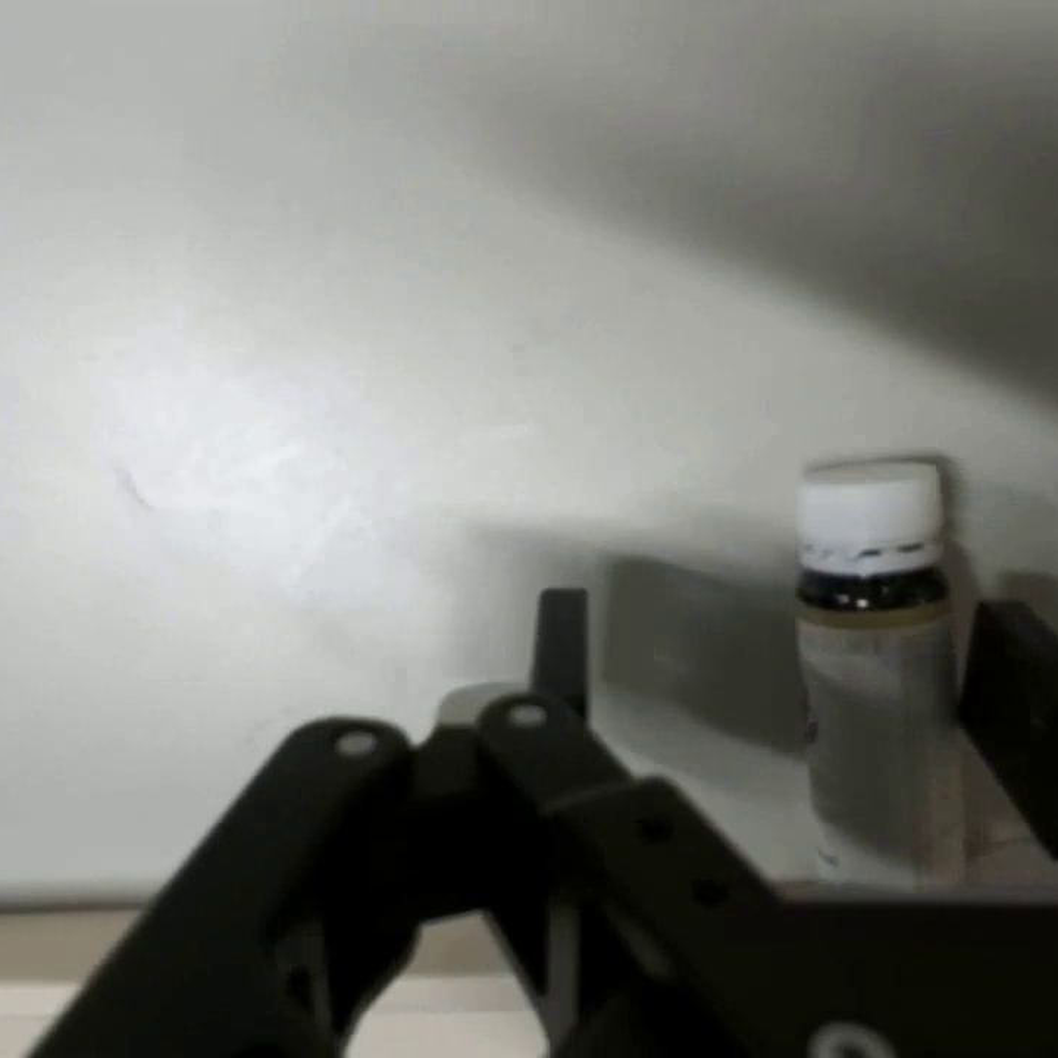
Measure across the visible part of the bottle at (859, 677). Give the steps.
Physical span ≈ 2.3 cm
Opposite edges: (805, 682), (954, 671)
Span in the image = √((954 - 805)² + (682 - 671)²) = 149 px
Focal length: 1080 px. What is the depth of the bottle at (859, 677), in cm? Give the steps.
Distance = focal length · physical span / span in the image = 1080 · 2.3 / 149 = 16.7 cm
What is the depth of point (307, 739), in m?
0.116
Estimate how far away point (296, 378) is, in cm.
18.0
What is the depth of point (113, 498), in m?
0.185
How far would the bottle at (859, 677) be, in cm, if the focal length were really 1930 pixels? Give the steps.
Distance = focal length · physical span / span in the image = 1930 · 2.3 / 149 = 29.8 cm
